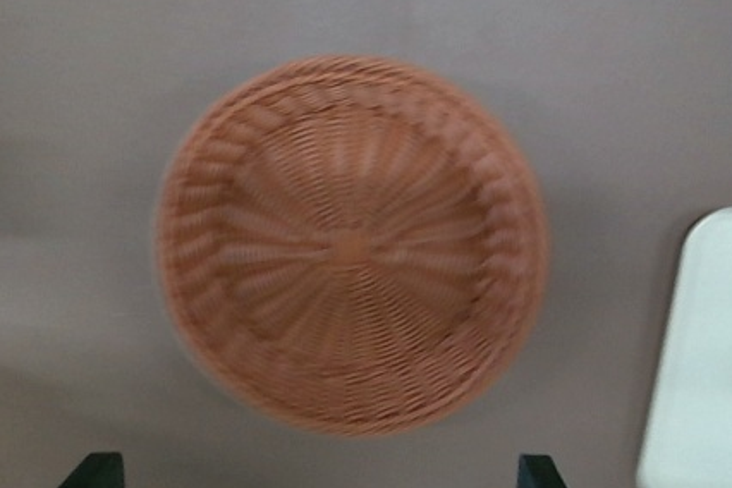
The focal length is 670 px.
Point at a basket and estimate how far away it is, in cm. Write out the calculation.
Location: (354, 229)
Edges: (157, 245), (547, 245)
Span in pixels = 547 - 157 = 390 px
Actual span ~ 28.9 cm
Depth = focal length * actual span / span in pixels = 670 * 28.9 / 390 = 49.6 cm
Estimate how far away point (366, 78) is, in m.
0.462
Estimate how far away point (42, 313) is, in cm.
58.6
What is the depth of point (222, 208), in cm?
53.3
